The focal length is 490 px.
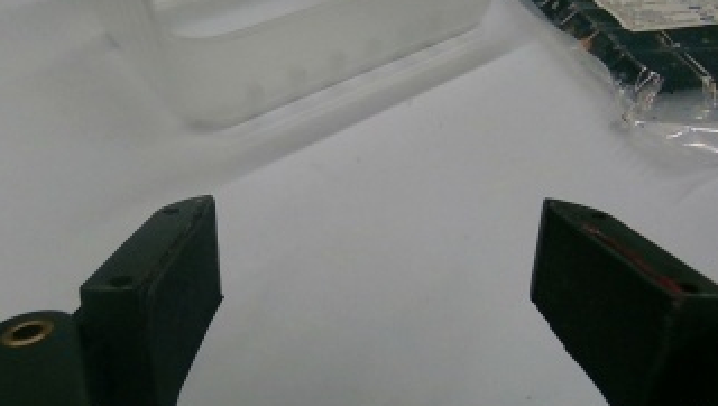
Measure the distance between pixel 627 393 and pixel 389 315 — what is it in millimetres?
105

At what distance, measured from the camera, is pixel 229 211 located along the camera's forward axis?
0.201m

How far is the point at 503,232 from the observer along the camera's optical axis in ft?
0.687

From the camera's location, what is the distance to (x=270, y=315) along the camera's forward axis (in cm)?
17.1

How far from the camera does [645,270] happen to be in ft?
0.243

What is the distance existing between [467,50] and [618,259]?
25.1cm

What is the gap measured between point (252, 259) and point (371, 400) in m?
0.068

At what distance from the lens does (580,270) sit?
0.088m

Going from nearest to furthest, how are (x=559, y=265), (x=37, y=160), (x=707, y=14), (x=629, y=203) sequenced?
(x=559, y=265) < (x=37, y=160) < (x=629, y=203) < (x=707, y=14)

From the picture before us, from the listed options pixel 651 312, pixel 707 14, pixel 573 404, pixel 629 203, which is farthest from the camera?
pixel 707 14

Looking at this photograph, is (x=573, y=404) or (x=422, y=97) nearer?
(x=573, y=404)

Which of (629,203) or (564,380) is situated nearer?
(564,380)

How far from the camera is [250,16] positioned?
1.000 feet

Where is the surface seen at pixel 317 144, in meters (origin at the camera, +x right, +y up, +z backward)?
(-0.020, 0.028, -0.233)

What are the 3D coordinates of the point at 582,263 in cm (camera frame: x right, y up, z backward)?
(3.8, -1.0, -8.7)

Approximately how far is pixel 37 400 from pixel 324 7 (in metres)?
0.201

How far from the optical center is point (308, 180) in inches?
8.55

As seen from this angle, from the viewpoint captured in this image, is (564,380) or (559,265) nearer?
(559,265)

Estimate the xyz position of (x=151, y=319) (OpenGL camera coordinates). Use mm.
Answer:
(-30, -17, -68)

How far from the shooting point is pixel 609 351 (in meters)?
0.081

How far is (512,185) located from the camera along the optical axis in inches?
9.03

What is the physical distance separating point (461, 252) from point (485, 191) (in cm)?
3.9

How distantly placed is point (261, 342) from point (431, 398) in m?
0.059
